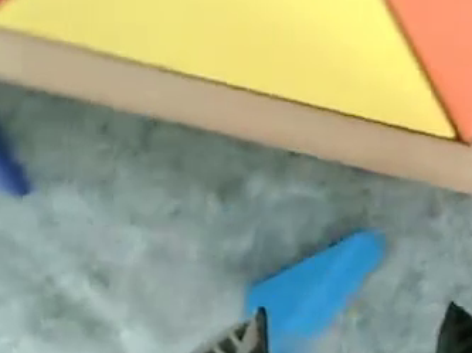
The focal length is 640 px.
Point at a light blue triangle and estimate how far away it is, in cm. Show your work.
Position in the image: (313, 292)
Edge pixels: (278, 271), (335, 315)
Apparent span = sqrt((335 - 278)**2 + (315 - 271)**2) = 72 px
Real span ~ 1.7 cm
Distance = focal length * real span / apparent span = 640 * 1.7 / 72 = 15.1 cm
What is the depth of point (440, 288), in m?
0.149
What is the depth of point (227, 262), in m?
0.152
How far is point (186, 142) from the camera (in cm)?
14.1
